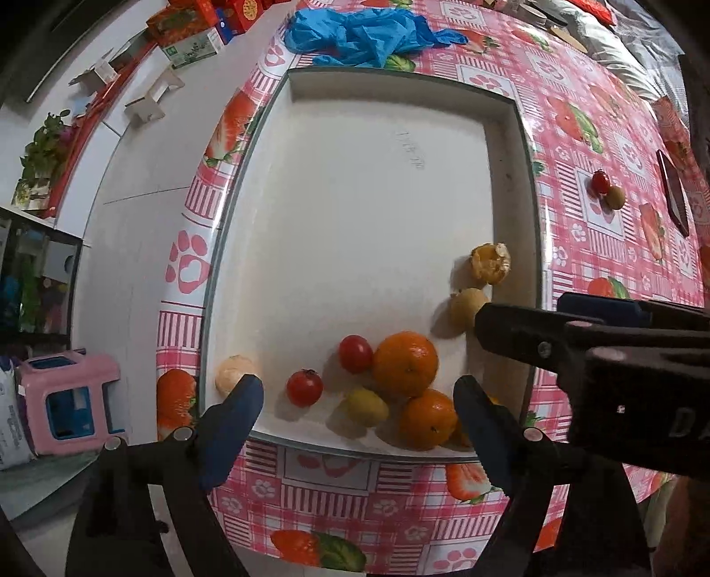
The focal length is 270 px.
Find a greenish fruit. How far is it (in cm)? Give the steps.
Location: (363, 405)
Edge pixels: (347, 392), (381, 423)
Size in the image = √((381 - 347)² + (423 - 392)²) = 46 px
Physical size ≈ 2.9 cm
Distance = focal length · physical size / size in the image = 270 · 2.9 / 46 = 17.0 cm
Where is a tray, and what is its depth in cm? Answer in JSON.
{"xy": [516, 146], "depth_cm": 17.6}
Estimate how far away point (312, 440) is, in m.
0.155
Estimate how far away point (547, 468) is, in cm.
5.3
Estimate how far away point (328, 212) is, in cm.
19.1
